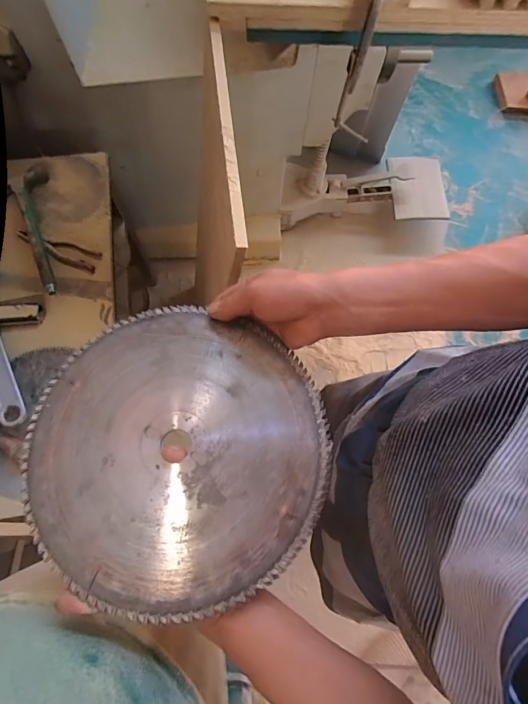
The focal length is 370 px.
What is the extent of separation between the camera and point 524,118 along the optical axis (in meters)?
1.759

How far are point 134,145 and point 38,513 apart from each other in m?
1.012

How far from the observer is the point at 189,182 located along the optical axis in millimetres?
1170

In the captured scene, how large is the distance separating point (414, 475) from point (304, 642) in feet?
0.594

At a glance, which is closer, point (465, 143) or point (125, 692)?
point (125, 692)

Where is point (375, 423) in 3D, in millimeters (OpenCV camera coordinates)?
(120, 76, 399)

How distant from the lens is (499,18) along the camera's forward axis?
21.35 inches

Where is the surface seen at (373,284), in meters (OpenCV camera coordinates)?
(0.098, -0.060, 0.333)

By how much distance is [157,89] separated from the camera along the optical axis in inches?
34.32

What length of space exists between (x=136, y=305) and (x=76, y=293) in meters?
0.708

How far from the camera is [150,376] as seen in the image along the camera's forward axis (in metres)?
0.386

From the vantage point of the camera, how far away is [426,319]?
1.104 feet

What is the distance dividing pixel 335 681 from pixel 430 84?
2238 millimetres

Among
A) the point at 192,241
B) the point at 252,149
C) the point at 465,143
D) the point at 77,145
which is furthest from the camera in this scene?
the point at 465,143

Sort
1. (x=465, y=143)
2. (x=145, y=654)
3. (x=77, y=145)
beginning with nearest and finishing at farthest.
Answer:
(x=145, y=654), (x=77, y=145), (x=465, y=143)

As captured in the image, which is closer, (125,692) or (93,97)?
(125,692)

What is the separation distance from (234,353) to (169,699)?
1.055ft

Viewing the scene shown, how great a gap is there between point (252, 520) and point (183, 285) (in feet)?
4.171

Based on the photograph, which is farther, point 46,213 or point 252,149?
point 252,149

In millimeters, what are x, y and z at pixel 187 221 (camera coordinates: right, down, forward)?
(-272, -461, 1316)

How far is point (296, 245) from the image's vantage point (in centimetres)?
150.7

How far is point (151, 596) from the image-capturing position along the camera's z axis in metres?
0.324

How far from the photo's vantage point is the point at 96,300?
787mm
